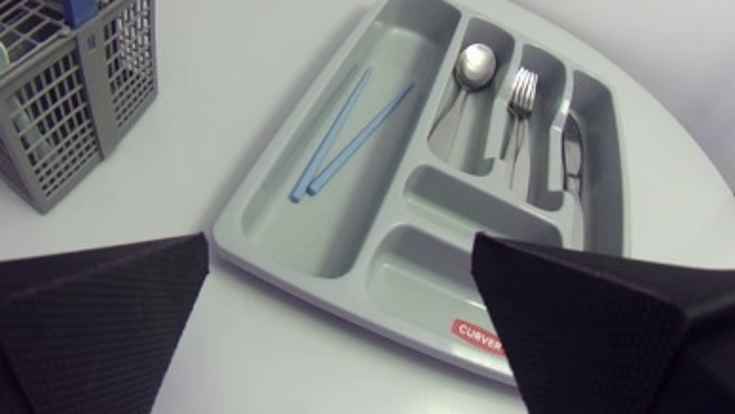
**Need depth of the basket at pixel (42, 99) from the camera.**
approx. 0.184 m

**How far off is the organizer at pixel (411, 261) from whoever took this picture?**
approx. 0.296 m

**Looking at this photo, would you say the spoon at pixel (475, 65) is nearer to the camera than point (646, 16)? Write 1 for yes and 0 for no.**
1

